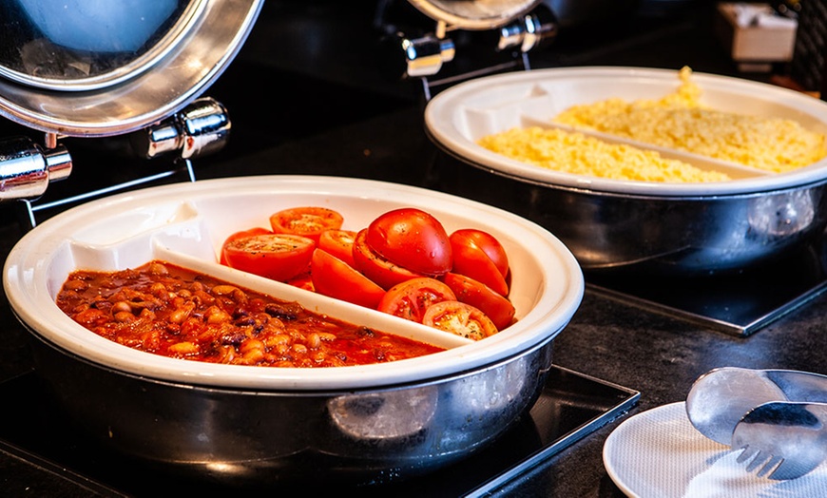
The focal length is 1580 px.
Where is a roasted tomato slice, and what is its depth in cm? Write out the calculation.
Pixel: (270, 255)
Edge pixels: (221, 253), (311, 256)
Size in pixels = sqrt((311 - 221)^2 + (256 - 253)^2) = 90 px
Actual size ≈ 5.7 cm
Depth = focal length * actual size / size in pixels = 1580 * 5.7 / 90 = 100.1 cm
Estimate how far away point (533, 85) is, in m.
1.420
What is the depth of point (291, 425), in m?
0.821
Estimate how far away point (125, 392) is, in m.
0.832
